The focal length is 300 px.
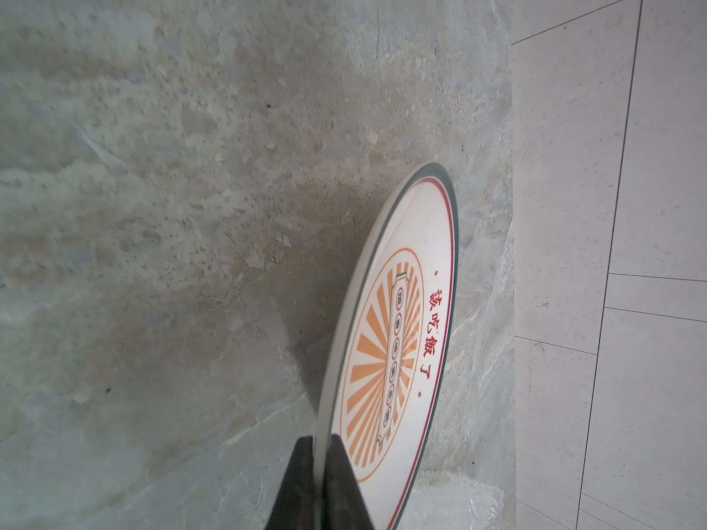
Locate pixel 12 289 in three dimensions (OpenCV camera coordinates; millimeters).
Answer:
(-85, 6, 65)

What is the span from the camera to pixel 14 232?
65 mm

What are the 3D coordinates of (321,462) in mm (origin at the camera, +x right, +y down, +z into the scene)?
(-9, 47, 74)

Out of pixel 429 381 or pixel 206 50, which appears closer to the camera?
pixel 206 50

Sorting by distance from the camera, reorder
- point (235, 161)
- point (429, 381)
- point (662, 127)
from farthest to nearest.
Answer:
point (662, 127), point (429, 381), point (235, 161)

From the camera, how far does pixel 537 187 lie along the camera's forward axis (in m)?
0.338

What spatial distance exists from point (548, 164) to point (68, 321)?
39.0cm

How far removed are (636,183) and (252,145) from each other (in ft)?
1.172

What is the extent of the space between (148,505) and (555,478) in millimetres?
608

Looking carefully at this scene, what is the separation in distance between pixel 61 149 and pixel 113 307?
4.1cm

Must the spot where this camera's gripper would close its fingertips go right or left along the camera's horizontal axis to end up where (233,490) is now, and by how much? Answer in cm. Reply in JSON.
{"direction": "left", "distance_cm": 4.0}

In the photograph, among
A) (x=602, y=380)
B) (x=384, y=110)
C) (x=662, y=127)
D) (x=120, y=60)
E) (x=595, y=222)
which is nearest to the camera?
(x=120, y=60)

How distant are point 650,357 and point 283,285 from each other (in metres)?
0.433

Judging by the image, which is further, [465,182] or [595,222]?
[595,222]

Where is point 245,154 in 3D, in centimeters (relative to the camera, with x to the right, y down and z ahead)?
(-3.9, -3.7, 10.4)

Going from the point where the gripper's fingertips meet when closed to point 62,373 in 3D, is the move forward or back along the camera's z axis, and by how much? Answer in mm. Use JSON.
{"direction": "back", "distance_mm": 21}

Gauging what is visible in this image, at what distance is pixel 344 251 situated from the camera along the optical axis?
0.145m

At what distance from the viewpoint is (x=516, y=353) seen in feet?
1.390

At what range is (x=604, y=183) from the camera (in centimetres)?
31.3

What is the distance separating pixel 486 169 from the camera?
0.257 metres

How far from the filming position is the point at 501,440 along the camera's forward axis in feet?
1.263

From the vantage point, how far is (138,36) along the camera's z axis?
3.08 inches

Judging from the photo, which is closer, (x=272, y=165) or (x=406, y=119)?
(x=272, y=165)

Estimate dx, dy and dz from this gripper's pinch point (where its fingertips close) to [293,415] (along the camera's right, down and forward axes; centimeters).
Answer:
(-1.9, 1.3, 3.8)

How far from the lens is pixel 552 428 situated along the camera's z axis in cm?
46.0

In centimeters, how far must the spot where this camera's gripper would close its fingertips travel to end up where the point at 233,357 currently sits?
4.4

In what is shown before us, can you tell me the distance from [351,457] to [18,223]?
145mm
